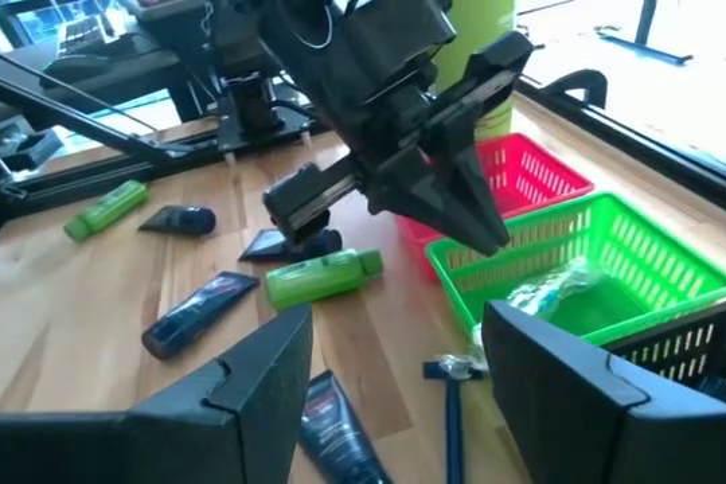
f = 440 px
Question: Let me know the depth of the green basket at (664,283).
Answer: 28.8 cm

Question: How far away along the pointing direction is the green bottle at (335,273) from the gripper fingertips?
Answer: 22.8 cm

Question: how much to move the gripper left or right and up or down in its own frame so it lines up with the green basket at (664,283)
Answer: Right by 18.9 cm and down by 7.1 cm

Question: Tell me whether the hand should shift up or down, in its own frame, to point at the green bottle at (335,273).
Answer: Down

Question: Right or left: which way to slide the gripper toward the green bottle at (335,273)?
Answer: Left

